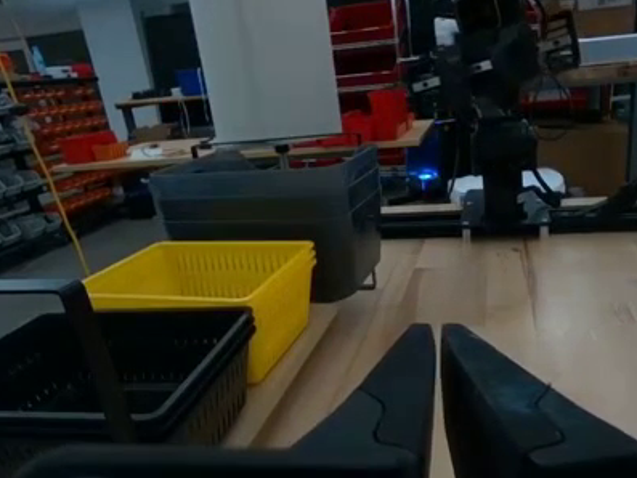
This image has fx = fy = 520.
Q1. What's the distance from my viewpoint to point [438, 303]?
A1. Roughly 53.9 cm.

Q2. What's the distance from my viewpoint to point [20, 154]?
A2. Roughly 397.7 cm.

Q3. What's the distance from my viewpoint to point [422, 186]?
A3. Roughly 321.7 cm.

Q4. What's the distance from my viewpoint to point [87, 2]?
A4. Roughly 463.6 cm.

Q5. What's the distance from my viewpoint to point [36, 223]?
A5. Roughly 394.8 cm.

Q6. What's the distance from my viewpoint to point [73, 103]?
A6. Roughly 401.7 cm.

